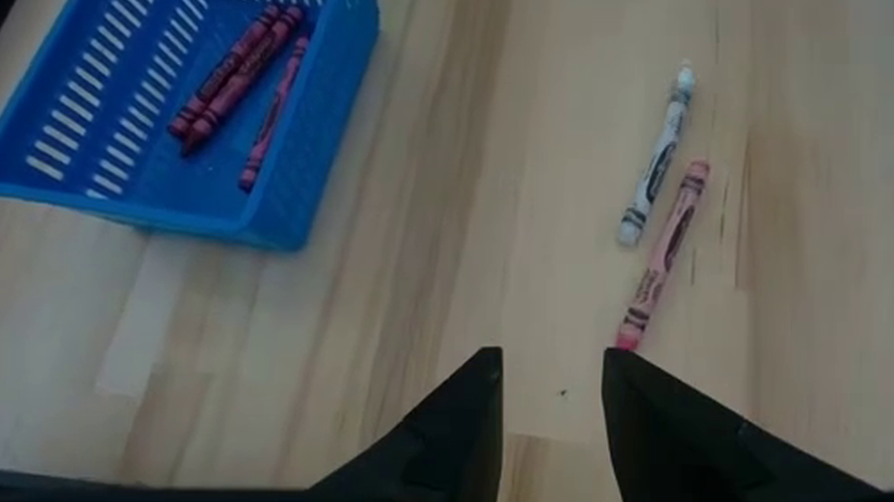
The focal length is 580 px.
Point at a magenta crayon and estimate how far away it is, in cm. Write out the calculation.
Position in the image: (259, 29)
Edges: (174, 133), (276, 7)
Span in the image = √((276 − 174)² + (133 − 7)²) = 162 px
Real span ≈ 7.9 cm
Depth = focal length × real span ÷ span in the image = 580 × 7.9 ÷ 162 = 28.3 cm
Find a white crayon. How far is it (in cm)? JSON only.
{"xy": [636, 217], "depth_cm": 22.9}
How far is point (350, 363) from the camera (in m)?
0.226
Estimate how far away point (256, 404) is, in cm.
22.4
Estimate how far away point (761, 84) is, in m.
0.250
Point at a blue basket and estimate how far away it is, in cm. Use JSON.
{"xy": [81, 149], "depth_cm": 23.6}
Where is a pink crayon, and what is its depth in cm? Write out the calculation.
Position in the image: (243, 81)
Edges: (183, 154), (299, 9)
Span in the image = √((299 − 183)² + (154 − 9)²) = 186 px
Real span ≈ 8.9 cm
Depth = focal length × real span ÷ span in the image = 580 × 8.9 ÷ 186 = 27.8 cm
